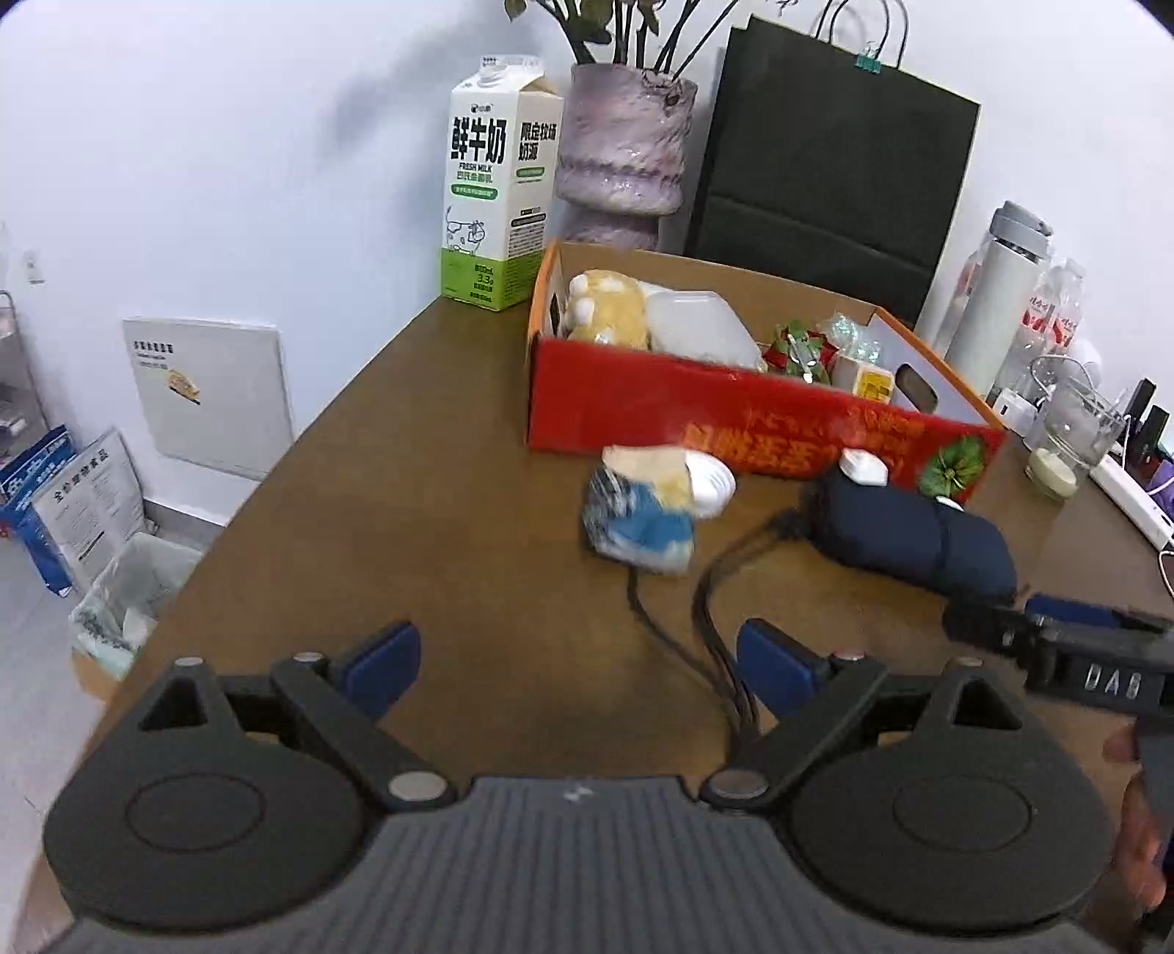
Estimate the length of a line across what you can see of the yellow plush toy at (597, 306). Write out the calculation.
Actual span ≈ 5.6 cm
Opposite edges: (567, 301), (645, 314)
Apparent span = √((645 - 567)² + (314 - 301)²) = 79 px
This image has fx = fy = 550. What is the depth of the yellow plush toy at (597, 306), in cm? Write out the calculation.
Depth = focal length · actual span / apparent span = 550 · 5.6 / 79 = 39.0 cm
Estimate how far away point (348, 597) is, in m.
0.218
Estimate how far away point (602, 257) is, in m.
0.451
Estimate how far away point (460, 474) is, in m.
0.292
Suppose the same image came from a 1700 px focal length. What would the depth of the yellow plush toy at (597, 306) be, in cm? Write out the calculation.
Depth = focal length · actual span / apparent span = 1700 · 5.6 / 79 = 120.5 cm
